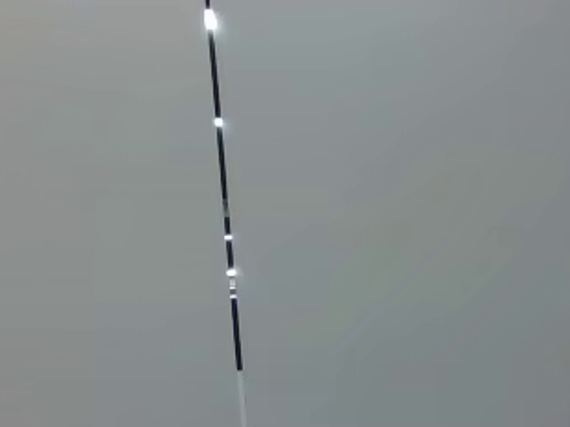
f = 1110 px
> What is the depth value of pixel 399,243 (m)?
Pixel 399,243 sits about 0.885 metres away.
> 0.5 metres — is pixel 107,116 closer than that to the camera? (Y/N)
N
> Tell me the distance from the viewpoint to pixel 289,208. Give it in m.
Around 0.882 metres.
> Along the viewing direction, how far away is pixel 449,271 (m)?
0.883 metres or so.
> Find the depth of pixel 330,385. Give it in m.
0.857 metres or so.
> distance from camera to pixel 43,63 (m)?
0.883 metres from the camera.
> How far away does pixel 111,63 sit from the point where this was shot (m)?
That's 0.888 metres.
